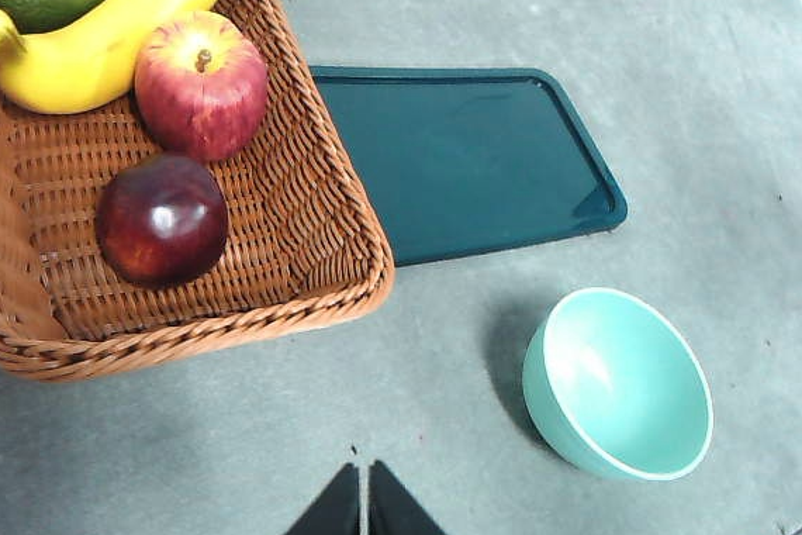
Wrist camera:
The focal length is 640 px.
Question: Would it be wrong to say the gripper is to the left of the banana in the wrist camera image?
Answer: yes

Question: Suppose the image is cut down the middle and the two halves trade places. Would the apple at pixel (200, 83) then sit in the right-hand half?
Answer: yes

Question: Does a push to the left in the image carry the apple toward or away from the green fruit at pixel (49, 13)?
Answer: toward

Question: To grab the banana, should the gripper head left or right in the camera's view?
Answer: left

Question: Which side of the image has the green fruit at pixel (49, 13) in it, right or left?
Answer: left

